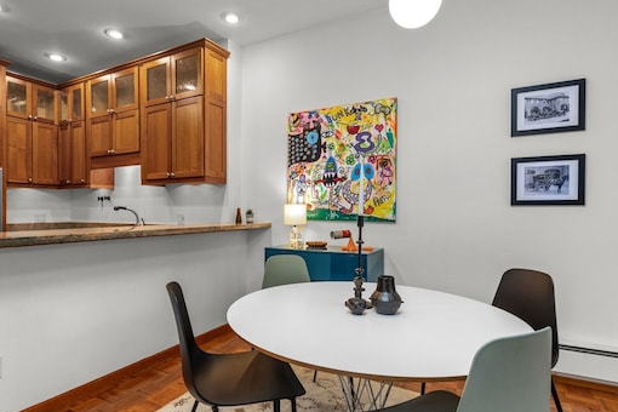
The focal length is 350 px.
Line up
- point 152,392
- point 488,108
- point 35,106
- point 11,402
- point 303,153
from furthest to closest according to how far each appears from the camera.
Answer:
point 35,106, point 303,153, point 488,108, point 152,392, point 11,402

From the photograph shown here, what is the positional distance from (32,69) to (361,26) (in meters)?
3.96

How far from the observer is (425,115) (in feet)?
9.60

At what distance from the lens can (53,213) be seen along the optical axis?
15.4 ft

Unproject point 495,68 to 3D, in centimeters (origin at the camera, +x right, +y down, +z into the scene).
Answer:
(137, -101, 270)

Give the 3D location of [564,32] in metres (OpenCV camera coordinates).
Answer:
(1.72, -1.18, 2.51)

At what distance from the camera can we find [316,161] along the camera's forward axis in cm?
334

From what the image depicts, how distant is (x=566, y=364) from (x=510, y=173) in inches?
52.8

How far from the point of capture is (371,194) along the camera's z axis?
3092 millimetres

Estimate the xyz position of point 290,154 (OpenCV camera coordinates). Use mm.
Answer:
(-193, -507, 3490)

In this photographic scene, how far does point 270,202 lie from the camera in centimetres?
363

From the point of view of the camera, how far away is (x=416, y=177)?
2.95 m

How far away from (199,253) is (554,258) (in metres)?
2.70

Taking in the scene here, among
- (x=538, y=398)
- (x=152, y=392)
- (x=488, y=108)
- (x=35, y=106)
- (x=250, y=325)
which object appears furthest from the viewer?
(x=35, y=106)

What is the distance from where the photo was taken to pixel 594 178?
243 centimetres

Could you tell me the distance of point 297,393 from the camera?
1349 mm

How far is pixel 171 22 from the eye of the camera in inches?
126

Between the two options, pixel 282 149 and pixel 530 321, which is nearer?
pixel 530 321

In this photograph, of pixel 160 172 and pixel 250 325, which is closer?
pixel 250 325

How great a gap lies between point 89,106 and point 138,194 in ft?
3.79

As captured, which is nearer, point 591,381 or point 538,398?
point 538,398

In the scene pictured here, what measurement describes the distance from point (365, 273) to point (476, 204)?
3.26 feet

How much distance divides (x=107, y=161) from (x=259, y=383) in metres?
3.51
